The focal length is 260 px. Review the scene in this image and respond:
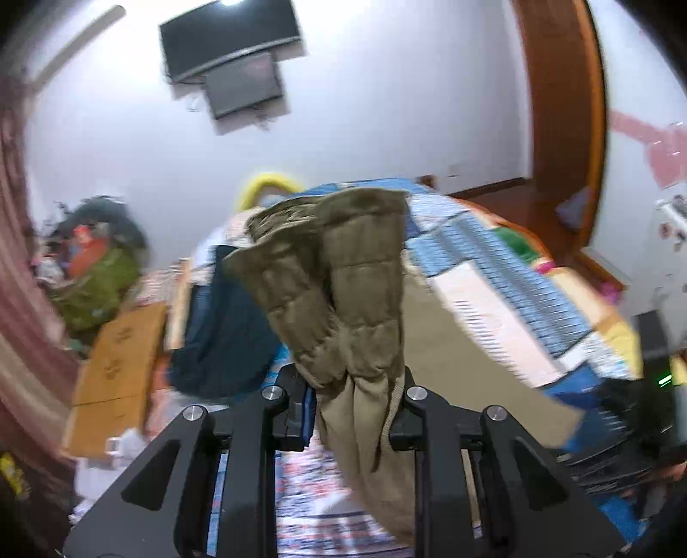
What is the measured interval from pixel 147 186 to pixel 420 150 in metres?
1.729

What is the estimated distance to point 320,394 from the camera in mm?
86

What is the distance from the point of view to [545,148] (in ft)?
4.788

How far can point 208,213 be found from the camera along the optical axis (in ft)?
4.538

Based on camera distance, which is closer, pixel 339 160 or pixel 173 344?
pixel 173 344

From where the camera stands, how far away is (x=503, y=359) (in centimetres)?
29.5

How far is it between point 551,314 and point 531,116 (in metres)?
2.150

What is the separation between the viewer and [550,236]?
1.297 m

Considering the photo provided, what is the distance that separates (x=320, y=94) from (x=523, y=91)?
1.685 m

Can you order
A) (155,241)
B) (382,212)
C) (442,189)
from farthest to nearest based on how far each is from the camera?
(442,189), (155,241), (382,212)

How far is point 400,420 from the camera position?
0.234ft

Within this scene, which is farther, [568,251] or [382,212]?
[568,251]

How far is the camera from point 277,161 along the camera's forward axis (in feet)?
4.444

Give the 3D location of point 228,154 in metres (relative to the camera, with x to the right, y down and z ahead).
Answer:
(-0.645, -0.674, 1.243)

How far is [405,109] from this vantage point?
1.365 m

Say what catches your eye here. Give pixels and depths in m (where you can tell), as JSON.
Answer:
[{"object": "screen", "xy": [227, 38]}, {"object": "bunched waistband", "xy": [356, 274], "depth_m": 0.071}, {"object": "cardboard box", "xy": [115, 356]}]

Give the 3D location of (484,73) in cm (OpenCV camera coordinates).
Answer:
(102.5, -148.5, 129.0)

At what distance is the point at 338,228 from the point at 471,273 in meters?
0.451
